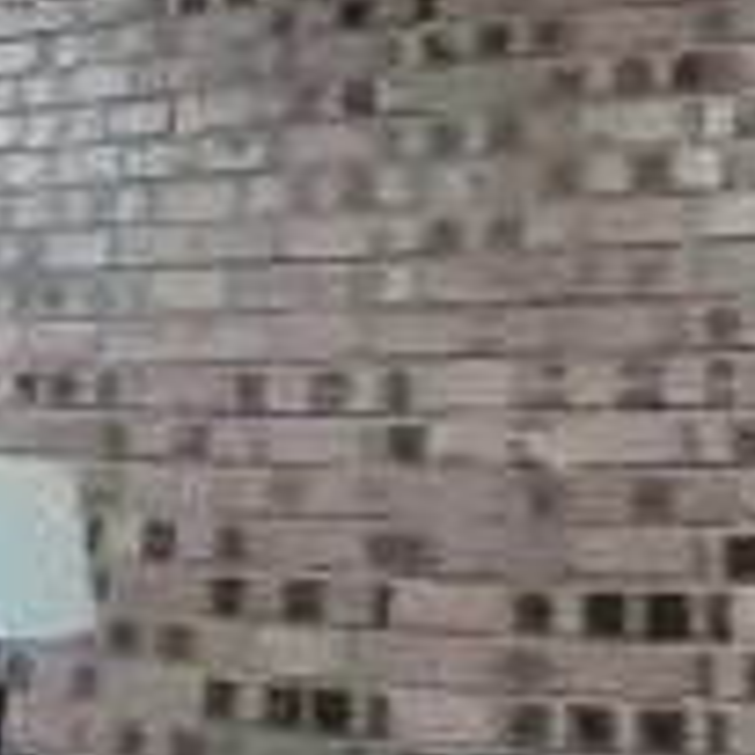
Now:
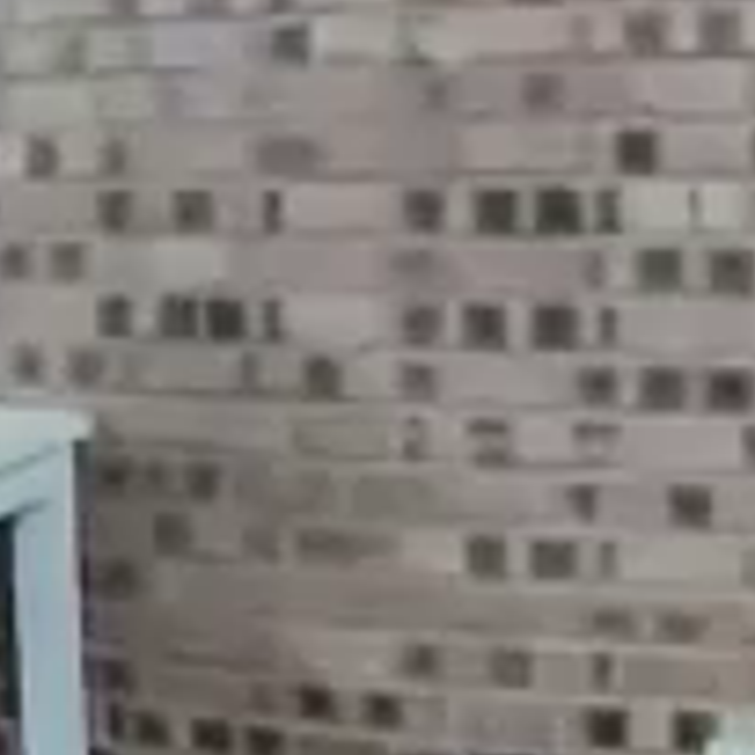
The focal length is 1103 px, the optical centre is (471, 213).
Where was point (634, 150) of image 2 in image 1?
[743, 556]
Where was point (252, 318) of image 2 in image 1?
[359, 711]
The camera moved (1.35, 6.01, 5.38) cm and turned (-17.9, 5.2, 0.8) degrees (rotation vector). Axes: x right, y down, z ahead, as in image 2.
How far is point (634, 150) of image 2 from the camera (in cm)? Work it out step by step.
Same point in image 1: (743, 556)
Lens distortion: too large to triangulate
Depth: about 110.9 cm
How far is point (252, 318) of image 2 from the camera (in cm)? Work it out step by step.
Same point in image 1: (359, 711)
Lens distortion: too large to triangulate
Depth: about 118.5 cm
